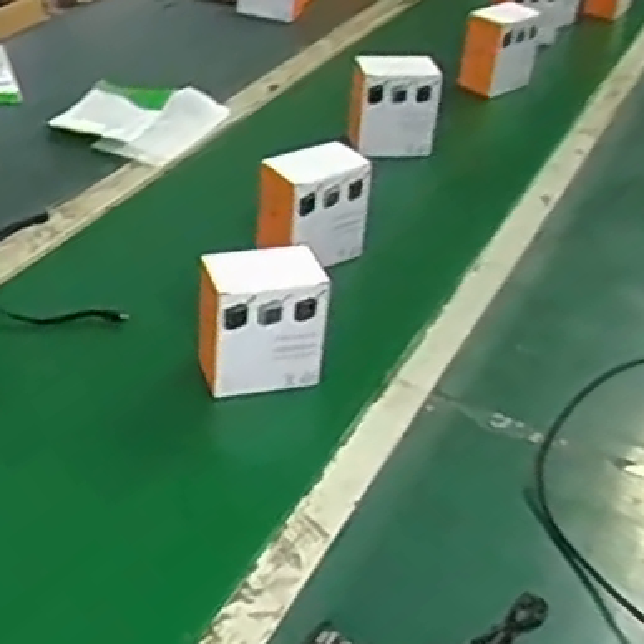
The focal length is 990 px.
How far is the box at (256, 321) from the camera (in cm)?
86.4
